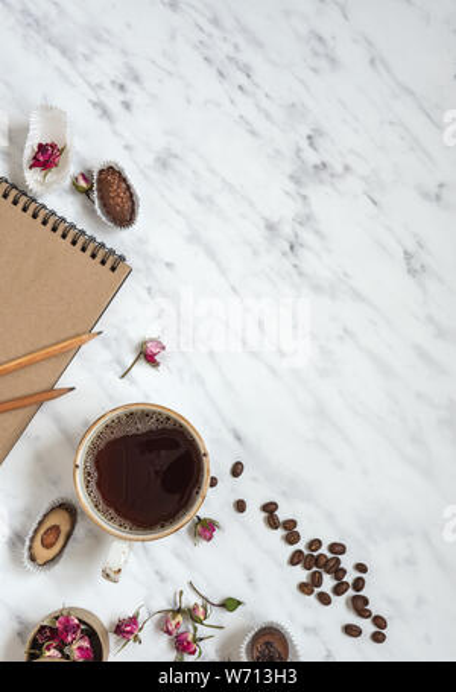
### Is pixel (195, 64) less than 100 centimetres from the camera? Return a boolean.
True

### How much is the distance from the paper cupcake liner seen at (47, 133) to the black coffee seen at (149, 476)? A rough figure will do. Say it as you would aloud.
Twenty-three centimetres

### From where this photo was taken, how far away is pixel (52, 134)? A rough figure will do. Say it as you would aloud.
Seventy-three centimetres

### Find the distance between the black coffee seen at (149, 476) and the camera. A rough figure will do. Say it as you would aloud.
Seventy-one centimetres

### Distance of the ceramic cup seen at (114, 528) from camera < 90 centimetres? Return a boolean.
True

